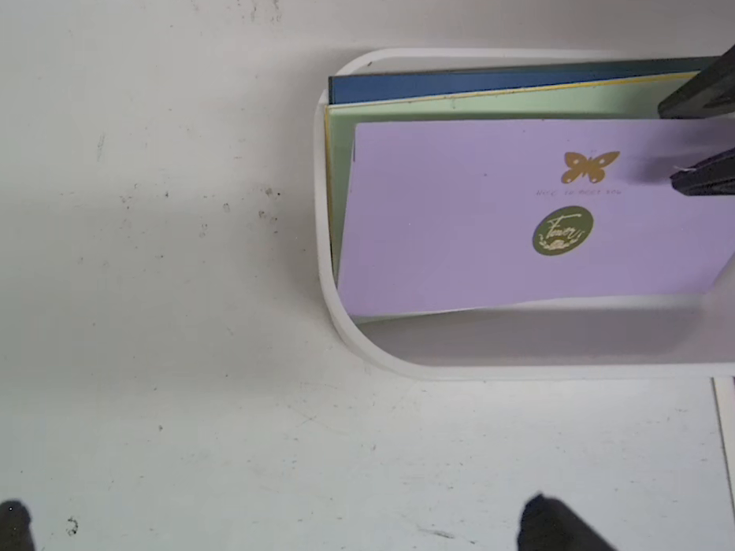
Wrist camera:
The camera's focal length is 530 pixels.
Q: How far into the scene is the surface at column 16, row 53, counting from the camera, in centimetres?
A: It's about 30.7 cm away.
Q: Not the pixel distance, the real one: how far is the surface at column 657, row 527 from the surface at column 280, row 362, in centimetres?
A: Somewhere around 20.7 cm.
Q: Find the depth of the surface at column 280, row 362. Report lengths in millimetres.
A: 290 mm.
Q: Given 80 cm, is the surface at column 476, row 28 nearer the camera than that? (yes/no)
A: Yes.
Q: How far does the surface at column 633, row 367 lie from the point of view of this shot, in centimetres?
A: It's 28.0 cm away.
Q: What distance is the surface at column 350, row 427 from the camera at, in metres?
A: It's about 0.288 m away.
